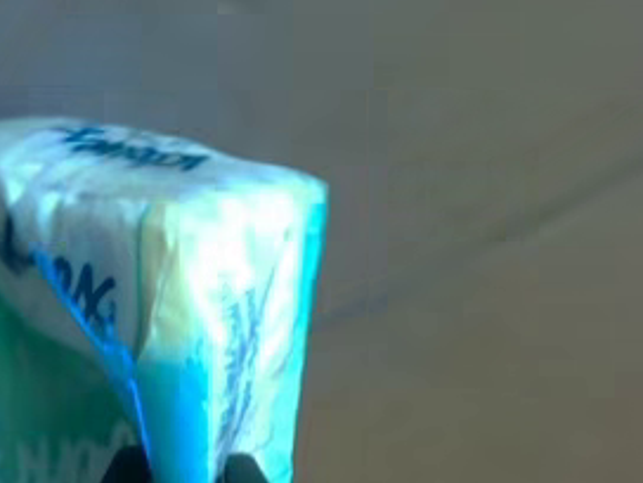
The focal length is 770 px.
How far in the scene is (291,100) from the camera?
199 millimetres

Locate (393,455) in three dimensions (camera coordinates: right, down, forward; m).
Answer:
(0.024, 0.074, 0.277)

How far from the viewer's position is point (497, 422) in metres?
0.26

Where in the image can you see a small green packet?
(112, 320)

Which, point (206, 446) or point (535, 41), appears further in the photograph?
point (535, 41)

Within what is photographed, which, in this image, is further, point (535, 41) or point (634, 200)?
point (634, 200)

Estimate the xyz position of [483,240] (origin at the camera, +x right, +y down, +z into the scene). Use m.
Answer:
(0.043, -0.001, 0.217)

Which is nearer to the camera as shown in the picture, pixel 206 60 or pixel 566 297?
pixel 206 60

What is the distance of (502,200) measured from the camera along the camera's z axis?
20.8 cm

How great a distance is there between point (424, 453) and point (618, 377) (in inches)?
2.72

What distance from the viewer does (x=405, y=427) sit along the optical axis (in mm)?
267

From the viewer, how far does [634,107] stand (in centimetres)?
18.9

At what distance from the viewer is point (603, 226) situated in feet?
0.69

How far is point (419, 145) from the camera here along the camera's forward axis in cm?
20.1

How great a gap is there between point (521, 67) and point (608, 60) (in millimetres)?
19

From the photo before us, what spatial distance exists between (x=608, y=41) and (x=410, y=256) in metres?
0.08

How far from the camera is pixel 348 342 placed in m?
0.25

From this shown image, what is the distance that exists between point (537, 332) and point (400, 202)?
5.9 centimetres
